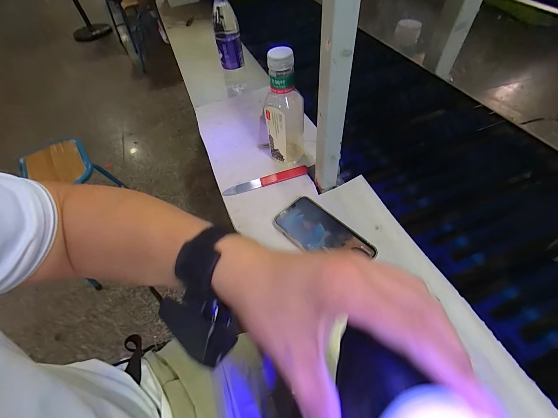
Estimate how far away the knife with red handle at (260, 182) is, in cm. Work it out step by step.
Endpoints: (222, 193), (307, 169)
Actual size ≈ 17.2 cm
Size in pixels = √((307 − 222)² + (193 − 169)²) = 88 px
Focal length ≈ 270 px
Depth = focal length × actual size / size in pixels = 270 × 17.2 / 88 = 52.8 cm
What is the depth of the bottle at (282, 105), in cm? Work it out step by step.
Endpoints: (283, 45), (282, 162)
Actual size ≈ 21.2 cm
Size in pixels = √((283 − 282)² + (162 − 45)²) = 117 px
Depth = focal length × actual size / size in pixels = 270 × 21.2 / 117 = 48.9 cm
